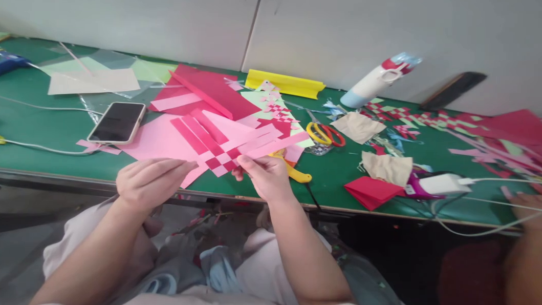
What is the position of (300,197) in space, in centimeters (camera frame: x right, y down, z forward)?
(5.7, 12.5, 37.1)

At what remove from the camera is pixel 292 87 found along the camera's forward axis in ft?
1.863

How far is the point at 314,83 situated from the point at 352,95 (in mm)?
131

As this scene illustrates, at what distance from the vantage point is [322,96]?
64.3 cm

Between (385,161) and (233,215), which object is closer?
(385,161)

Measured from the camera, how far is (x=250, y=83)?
0.534m

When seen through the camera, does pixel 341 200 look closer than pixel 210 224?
Yes

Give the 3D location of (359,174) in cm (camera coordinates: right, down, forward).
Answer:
(20.3, 6.8, 46.5)

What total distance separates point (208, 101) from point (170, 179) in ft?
1.161

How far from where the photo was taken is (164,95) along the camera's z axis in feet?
1.288

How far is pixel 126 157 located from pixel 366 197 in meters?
0.505

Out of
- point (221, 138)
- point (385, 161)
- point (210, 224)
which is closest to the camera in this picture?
point (221, 138)

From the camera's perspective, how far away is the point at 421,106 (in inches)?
30.51

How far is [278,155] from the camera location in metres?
0.385

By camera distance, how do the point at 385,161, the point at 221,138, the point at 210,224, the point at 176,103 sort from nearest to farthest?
the point at 221,138 < the point at 176,103 < the point at 385,161 < the point at 210,224

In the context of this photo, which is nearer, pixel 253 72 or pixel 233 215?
pixel 253 72

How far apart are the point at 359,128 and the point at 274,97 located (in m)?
0.284

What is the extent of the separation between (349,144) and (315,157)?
5.51 inches

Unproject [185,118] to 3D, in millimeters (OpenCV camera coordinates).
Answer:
(-138, -75, 241)

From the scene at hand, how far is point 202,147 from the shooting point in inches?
8.50

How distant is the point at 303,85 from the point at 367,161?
1.198 ft

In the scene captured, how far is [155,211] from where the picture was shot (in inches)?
23.21

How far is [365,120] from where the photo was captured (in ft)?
1.917
